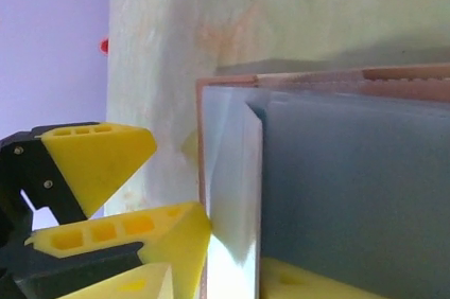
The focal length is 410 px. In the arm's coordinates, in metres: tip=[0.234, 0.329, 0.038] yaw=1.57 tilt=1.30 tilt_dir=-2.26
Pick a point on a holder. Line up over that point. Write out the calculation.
Holder: at (393, 203)
Spot straight below the gripper: (330, 270)
Offset right in the image ~ 0.032 m
Offset up in the image ~ 0.015 m
Image right, in the arm's axes = (cos(yaw), sin(yaw)) = (cos(1.57), sin(1.57)) = (0.001, 1.000)
Image up, in the arm's axes = (-sin(yaw), cos(yaw)) = (-1.000, 0.001)
Move = offset right * image right + offset up * image up = 0.032 * (0.001, 1.000) + 0.015 * (-1.000, 0.001) = (-0.015, 0.032) m
New position = tip + move = (0.234, 0.329) + (-0.015, 0.032) = (0.219, 0.361) m
Length of the move = sqrt((-0.015)**2 + 0.032**2) = 0.035 m
Lined up already (within 0.02 m)? 0.035 >= 0.02, so no
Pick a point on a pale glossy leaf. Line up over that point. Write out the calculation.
Pale glossy leaf: at (234, 213)
Spot straight below the gripper: (330, 270)
Offset right in the image ~ -0.036 m
Offset up in the image ~ 0.014 m
Image right, in the arm's axes = (cos(yaw), sin(yaw)) = (cos(1.57), sin(1.57)) = (0.001, 1.000)
Image up, in the arm's axes = (-sin(yaw), cos(yaw)) = (-1.000, 0.001)
Move = offset right * image right + offset up * image up = -0.036 * (0.001, 1.000) + 0.014 * (-1.000, 0.001) = (-0.014, -0.036) m
New position = tip + move = (0.234, 0.329) + (-0.014, -0.036) = (0.220, 0.293) m
Length of the move = sqrt((-0.014)**2 + (-0.036)**2) = 0.039 m
Lined up already (within 0.02 m)? 0.039 >= 0.02, so no
